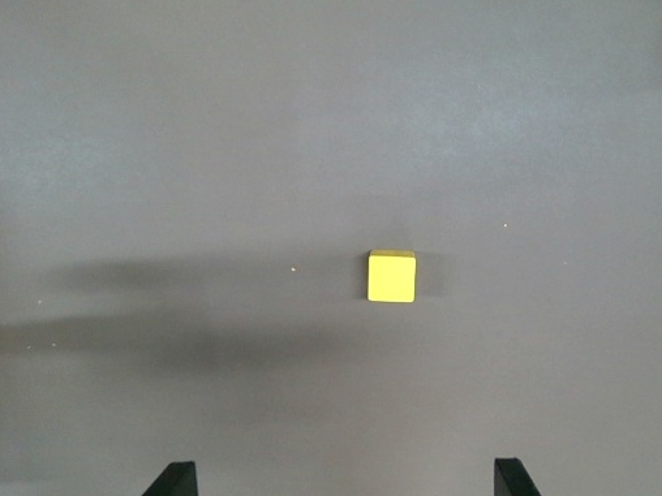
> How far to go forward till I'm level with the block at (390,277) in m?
approximately 0.376 meters
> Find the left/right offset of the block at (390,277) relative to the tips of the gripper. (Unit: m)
right 0.025 meters
